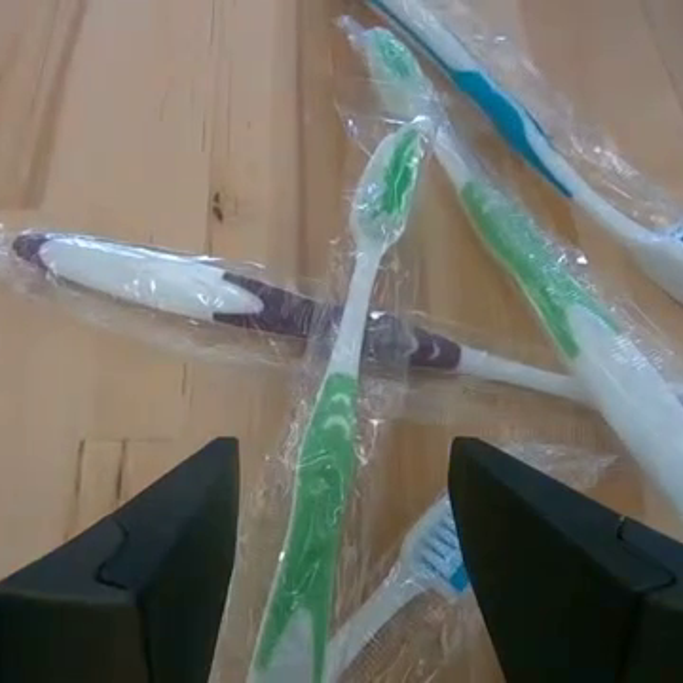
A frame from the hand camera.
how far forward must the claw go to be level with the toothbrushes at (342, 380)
39 mm
